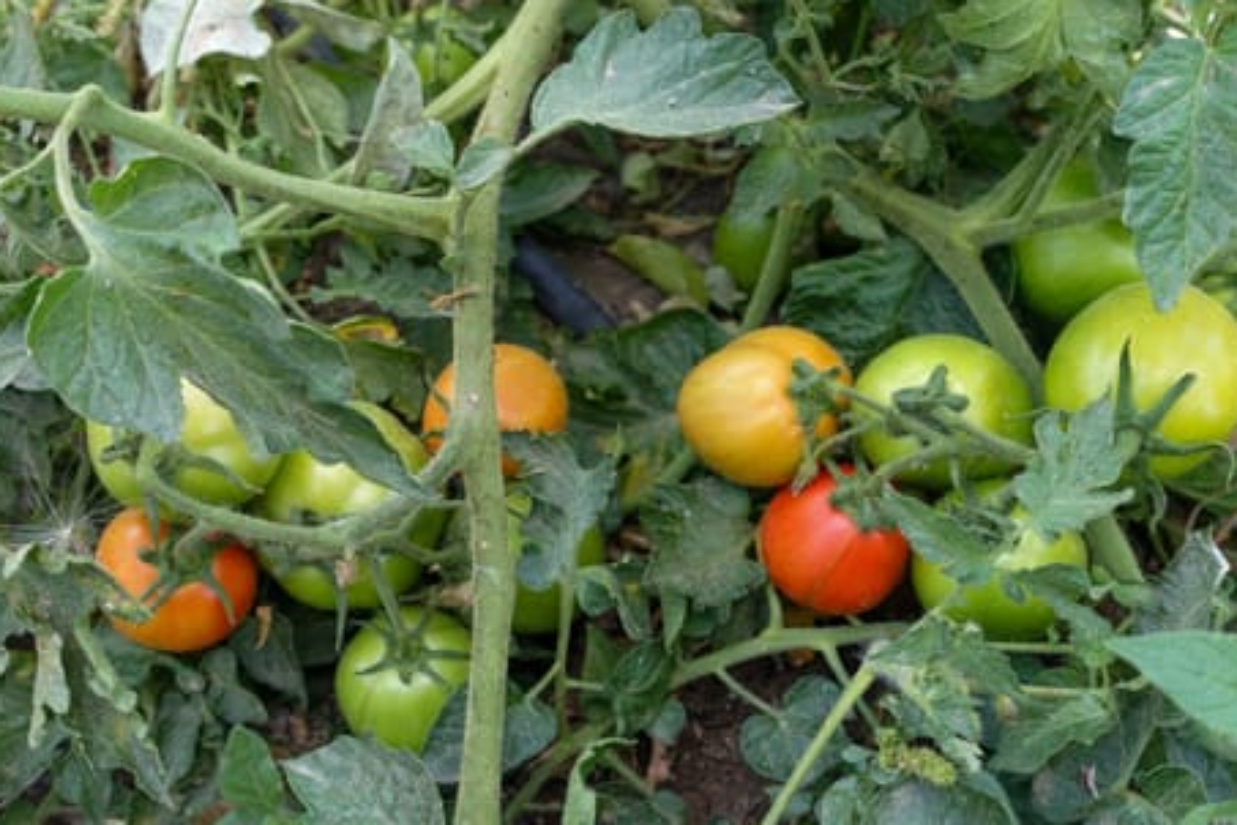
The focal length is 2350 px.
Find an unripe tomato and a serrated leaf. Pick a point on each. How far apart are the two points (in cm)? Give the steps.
Unripe tomato: pixel (337, 501), depth ≈ 85.2 cm
Serrated leaf: pixel (189, 329), depth ≈ 67.9 cm
Difference across the image ≈ 5.8 cm
Depth difference = 85.2 - 67.9 = 17.3 cm
Total distance = √(difference across the image² + depth difference²) = √(5.8² + 17.3²) = 18.2 cm
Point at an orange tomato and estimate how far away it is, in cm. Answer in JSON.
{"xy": [755, 405], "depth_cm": 86.3}
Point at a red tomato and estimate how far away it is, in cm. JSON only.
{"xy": [184, 602], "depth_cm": 85.5}
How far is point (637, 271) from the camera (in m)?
1.035
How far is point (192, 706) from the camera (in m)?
0.883
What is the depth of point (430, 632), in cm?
87.6
